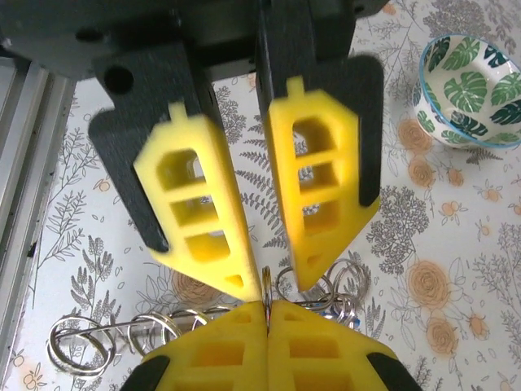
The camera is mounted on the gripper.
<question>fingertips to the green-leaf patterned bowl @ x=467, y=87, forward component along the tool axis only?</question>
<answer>~280 millimeters</answer>
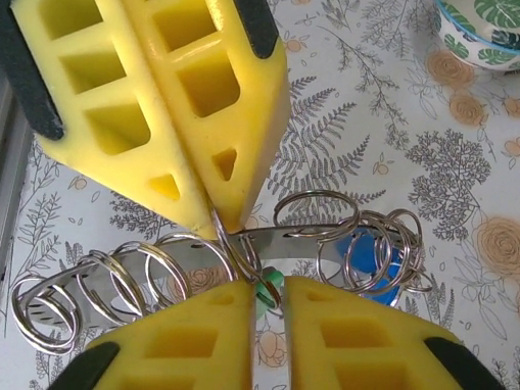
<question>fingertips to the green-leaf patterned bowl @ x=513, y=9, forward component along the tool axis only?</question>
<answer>~282 millimeters</answer>
